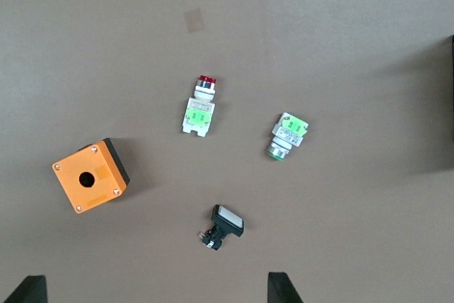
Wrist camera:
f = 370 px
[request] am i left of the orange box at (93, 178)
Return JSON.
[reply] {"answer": false}
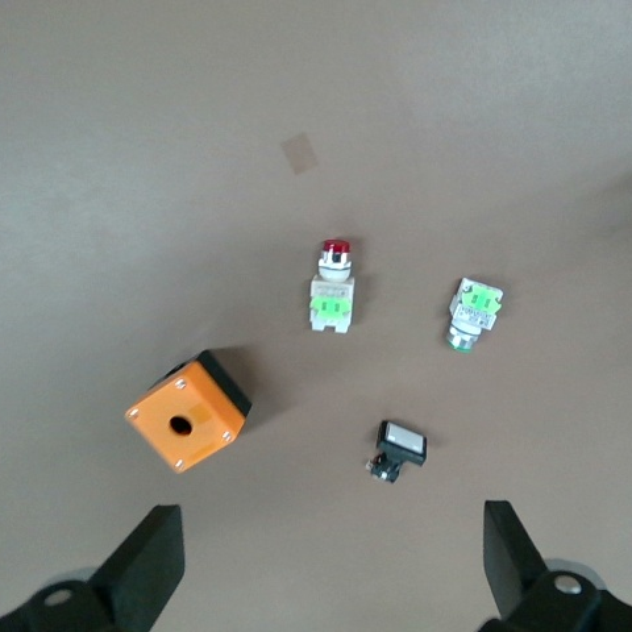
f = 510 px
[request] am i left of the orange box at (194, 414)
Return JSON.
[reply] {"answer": false}
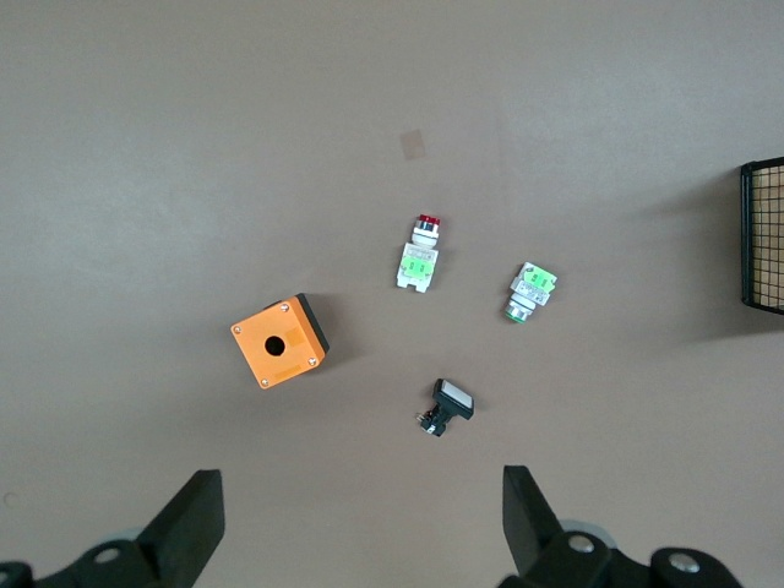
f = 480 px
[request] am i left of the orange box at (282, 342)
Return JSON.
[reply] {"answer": false}
